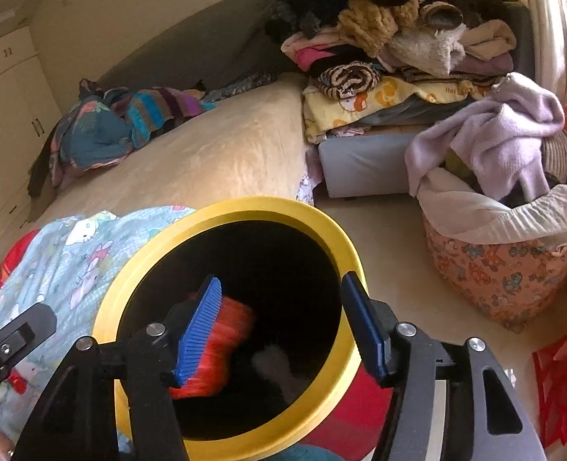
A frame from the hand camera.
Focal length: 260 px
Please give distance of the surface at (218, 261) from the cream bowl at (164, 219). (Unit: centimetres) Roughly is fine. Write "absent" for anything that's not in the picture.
absent
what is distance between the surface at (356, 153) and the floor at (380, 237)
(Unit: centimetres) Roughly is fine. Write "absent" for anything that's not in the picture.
Estimated: 29 cm.
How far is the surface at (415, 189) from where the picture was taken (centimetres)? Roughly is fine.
59 cm.
